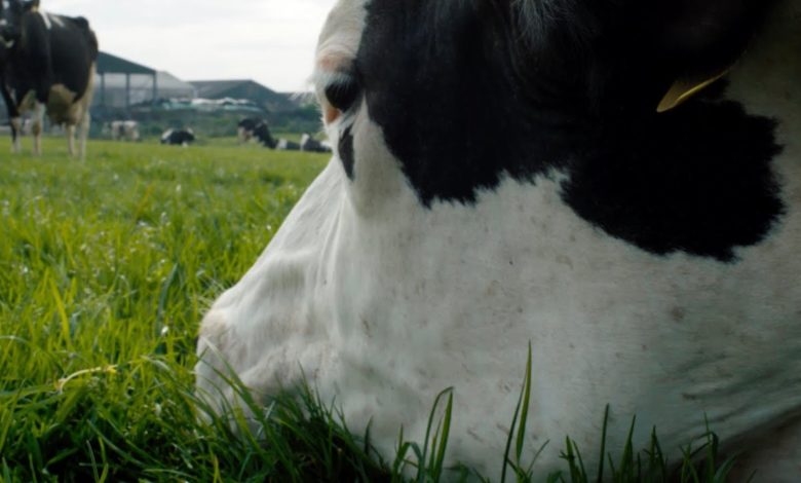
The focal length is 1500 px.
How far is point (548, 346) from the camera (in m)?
1.382
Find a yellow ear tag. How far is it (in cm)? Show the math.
Position in the image: (686, 90)
Endpoints: (656, 108), (730, 67)
Apparent size = √((730 − 656)² + (108 − 67)²) = 85 px
Real size ≈ 7.5 cm
Depth = focal length × real size / apparent size = 1500 × 7.5 / 85 = 132.4 cm
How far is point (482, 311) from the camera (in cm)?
139.8
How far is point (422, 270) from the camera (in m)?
1.409
